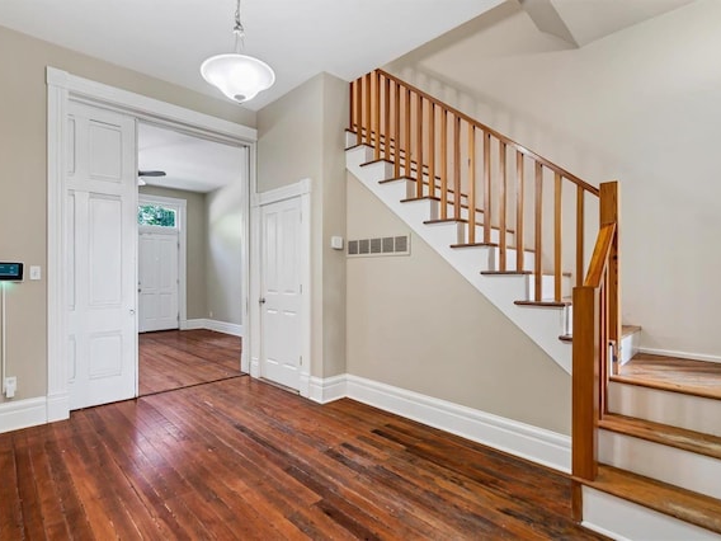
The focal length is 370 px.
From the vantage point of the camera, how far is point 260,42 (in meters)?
3.23

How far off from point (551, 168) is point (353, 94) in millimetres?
2327

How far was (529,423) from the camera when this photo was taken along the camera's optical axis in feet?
8.62

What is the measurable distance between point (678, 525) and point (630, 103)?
10.0ft

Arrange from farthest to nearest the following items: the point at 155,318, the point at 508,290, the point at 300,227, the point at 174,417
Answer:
1. the point at 155,318
2. the point at 300,227
3. the point at 174,417
4. the point at 508,290

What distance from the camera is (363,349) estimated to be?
378cm

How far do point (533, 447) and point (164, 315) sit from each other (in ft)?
25.4

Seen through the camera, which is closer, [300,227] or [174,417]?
[174,417]

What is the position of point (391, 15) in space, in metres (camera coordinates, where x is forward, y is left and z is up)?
(2.96, -0.24, 2.00)

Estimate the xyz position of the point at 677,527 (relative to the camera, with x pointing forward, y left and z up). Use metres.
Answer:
(1.70, -1.40, -1.14)

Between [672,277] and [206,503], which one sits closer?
[206,503]

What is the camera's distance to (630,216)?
3.25m

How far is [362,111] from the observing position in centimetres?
402

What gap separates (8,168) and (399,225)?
3.30 metres

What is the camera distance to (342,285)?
3925 mm

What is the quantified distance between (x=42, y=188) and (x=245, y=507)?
10.2ft

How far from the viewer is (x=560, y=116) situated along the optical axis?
11.6 feet

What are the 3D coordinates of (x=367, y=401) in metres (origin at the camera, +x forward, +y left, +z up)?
(3.68, -0.06, -1.29)

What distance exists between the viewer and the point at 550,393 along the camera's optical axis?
100 inches

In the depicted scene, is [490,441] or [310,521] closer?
[310,521]

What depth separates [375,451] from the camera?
2682mm

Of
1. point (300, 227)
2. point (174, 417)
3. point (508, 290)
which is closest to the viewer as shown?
point (508, 290)

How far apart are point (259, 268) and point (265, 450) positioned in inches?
90.1
